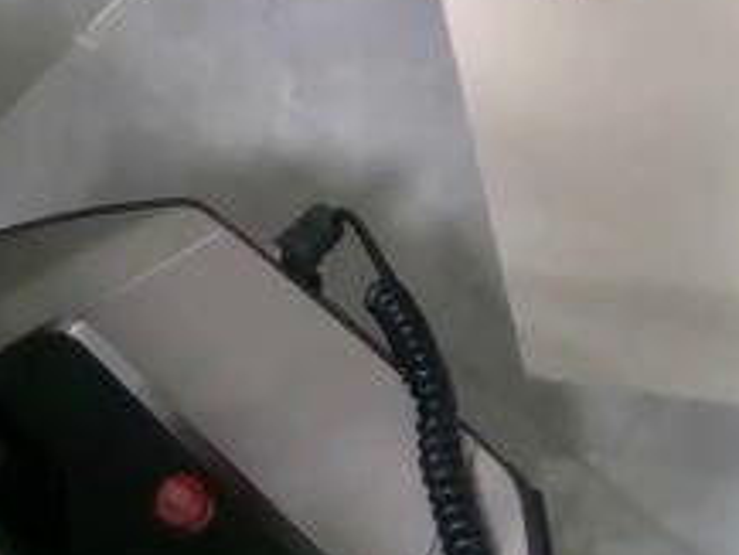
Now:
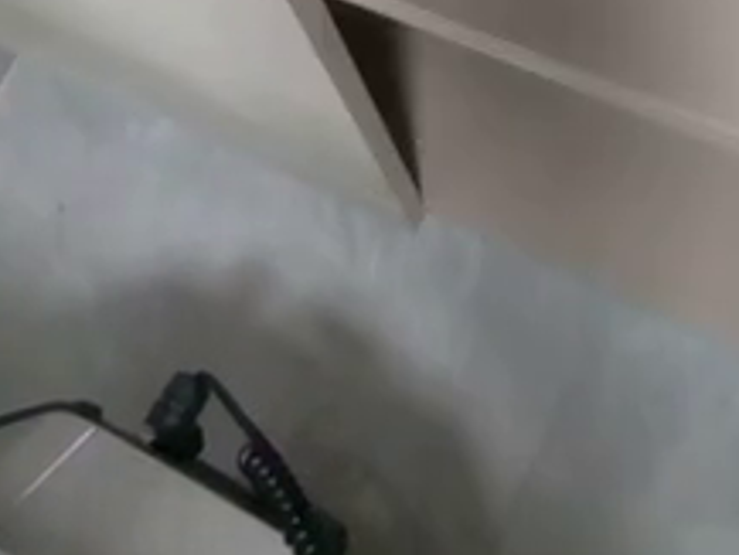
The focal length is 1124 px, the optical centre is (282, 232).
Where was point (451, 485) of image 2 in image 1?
[557, 416]
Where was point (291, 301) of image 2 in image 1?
[420, 207]
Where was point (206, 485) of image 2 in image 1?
[328, 312]
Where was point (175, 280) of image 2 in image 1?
[313, 150]
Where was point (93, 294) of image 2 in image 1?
[225, 147]
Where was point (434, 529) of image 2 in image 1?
[529, 457]
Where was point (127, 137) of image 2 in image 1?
[297, 0]
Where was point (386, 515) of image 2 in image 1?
[481, 432]
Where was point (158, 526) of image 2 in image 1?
[267, 341]
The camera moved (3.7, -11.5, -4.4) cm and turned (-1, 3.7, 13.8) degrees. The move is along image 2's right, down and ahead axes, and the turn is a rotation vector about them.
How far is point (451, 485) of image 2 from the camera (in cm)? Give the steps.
Match in image 1: (557, 416)
Lens distortion: small
With the camera's turn undone = (557, 416) rotated by (1, -3.7, -13.8) degrees = (514, 333)
Shift in y = 333 - 485 = -152 px
Pixels from centre = 333 - 232 = 101 px
Depth = (focal length * move down - pixels from centre * move ahead) / shift = (1124 * (-11.5) - 101 * (-4.4)) / (-152) = (-12926 - (-444.4)) / (-152) = -12481.6 / (-152) = 82.1 cm
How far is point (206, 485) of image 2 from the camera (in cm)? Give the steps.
Match in image 1: (328, 312)
Lens distortion: small
With the camera's turn undone = (328, 312) rotated by (1, -3.7, -13.8) degrees = (271, 288)
Shift in y = 288 - 485 = -197 px
Pixels from centre = 288 - 232 = 56 px
Depth = (focal length * move down - pixels from centre * move ahead) / shift = (1124 * (-11.5) - 56 * (-4.4)) / (-197) = (-12926 - (-246.4)) / (-197) = -12679.6 / (-197) = 64.4 cm
